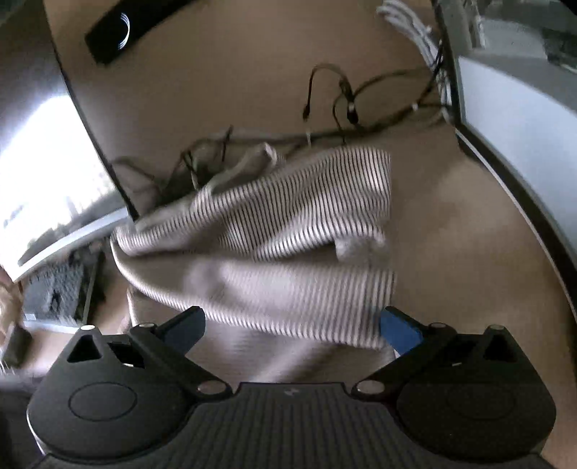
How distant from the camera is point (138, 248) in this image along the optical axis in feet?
0.683

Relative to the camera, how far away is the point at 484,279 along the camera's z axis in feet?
0.524

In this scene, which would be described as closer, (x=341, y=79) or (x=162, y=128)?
(x=341, y=79)

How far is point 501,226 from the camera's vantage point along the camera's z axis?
18.1 centimetres

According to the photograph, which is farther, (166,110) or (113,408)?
(166,110)

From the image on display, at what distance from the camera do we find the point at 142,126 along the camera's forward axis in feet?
1.259

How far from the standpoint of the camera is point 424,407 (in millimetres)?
46

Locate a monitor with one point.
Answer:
[46, 173]

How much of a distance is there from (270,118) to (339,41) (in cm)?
14.9

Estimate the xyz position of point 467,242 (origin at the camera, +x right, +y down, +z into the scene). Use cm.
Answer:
(14.4, -0.3, 18.7)

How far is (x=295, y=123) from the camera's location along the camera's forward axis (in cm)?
35.0

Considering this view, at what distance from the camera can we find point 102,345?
0.063 m

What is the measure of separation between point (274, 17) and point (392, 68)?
16.8 cm

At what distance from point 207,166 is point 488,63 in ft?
1.213

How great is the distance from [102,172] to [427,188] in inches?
13.07

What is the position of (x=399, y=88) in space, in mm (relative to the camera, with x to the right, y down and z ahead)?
(141, -210, 291)

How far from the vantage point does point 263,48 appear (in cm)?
28.3
